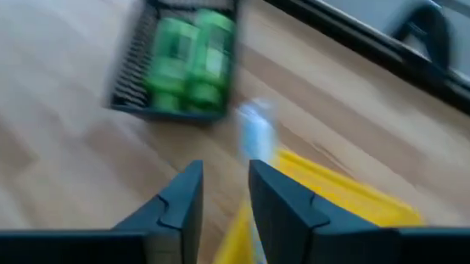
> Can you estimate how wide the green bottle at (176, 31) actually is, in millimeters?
40
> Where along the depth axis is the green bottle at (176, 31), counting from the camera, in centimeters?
27.4
